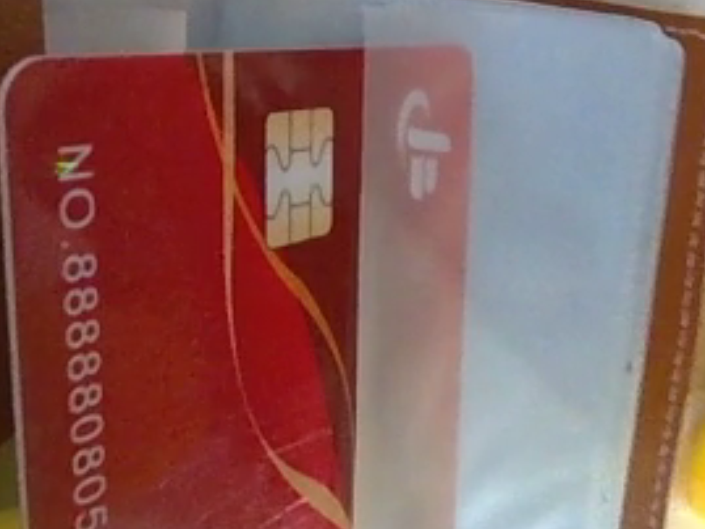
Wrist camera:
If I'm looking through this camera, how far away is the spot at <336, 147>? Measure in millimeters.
It's roughly 86mm from the lens.
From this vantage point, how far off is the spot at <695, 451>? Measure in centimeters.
The spot at <695, 451> sits about 17.5cm away.
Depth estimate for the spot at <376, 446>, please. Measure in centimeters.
About 9.8cm.
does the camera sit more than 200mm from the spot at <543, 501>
no
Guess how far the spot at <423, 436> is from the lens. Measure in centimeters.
10.5cm from the camera.
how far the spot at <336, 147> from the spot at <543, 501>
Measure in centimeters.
Roughly 6.1cm in a straight line.
